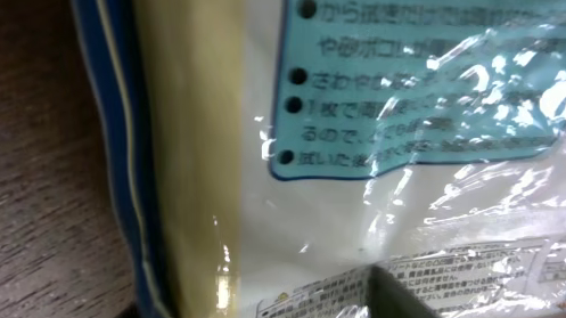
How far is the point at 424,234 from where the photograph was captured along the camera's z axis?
0.085 m

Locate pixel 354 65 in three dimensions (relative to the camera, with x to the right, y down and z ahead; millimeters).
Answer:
(10, -13, 50)

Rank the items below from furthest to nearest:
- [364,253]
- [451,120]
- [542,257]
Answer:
[542,257], [364,253], [451,120]

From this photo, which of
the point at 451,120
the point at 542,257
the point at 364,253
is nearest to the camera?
the point at 451,120

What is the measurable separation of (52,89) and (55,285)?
4.6 cm

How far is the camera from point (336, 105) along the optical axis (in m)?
0.053

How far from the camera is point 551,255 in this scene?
0.105 m

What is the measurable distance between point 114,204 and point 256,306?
37 mm

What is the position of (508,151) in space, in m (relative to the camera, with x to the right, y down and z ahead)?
(0.043, -0.002, 0.070)

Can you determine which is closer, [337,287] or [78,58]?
[78,58]

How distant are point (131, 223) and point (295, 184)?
0.111 feet

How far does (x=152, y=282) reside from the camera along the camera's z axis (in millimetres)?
76

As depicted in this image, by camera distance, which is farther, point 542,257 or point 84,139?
point 542,257

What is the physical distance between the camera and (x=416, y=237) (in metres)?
0.086

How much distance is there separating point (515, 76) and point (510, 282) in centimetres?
7.7

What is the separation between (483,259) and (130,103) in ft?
0.315

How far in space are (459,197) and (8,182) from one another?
0.089 m

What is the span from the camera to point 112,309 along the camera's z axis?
3.61 inches

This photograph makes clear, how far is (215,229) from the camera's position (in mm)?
63

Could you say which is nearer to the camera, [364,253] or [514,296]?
[364,253]

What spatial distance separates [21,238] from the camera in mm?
73

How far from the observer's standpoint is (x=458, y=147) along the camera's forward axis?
67 millimetres

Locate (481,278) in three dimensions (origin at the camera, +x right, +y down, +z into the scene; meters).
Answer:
(0.057, 0.035, 0.107)
